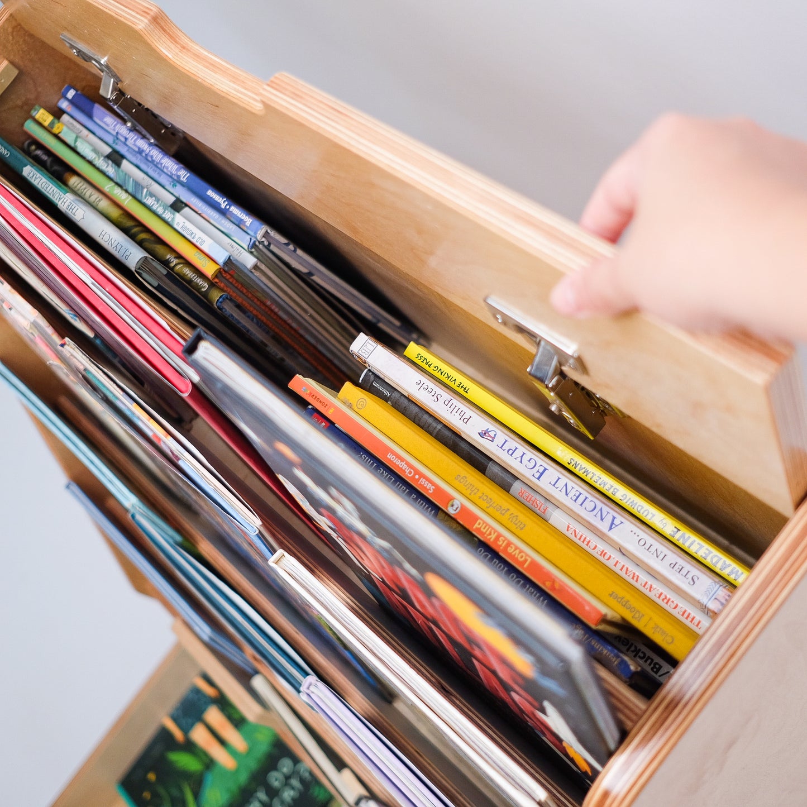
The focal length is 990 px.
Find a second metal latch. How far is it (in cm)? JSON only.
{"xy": [553, 373], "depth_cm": 52.9}
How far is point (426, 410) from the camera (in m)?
0.64
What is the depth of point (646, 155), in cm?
44.6
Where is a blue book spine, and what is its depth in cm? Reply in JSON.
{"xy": [491, 560], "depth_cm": 59.4}
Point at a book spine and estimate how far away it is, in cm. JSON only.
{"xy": [554, 483], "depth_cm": 58.8}
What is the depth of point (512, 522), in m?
0.60
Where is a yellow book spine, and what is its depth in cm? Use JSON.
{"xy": [525, 526], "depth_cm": 59.3}
